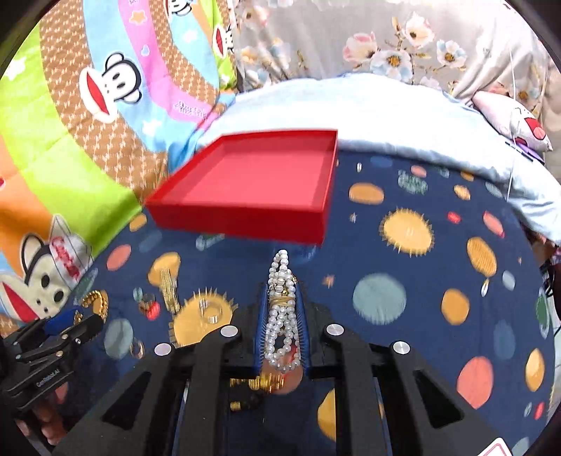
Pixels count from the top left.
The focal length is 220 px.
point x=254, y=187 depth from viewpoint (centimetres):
32
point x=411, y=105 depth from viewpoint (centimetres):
58
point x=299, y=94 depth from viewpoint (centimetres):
72
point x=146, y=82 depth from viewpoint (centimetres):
40
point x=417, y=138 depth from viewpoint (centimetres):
34
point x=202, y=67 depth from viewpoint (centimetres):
56
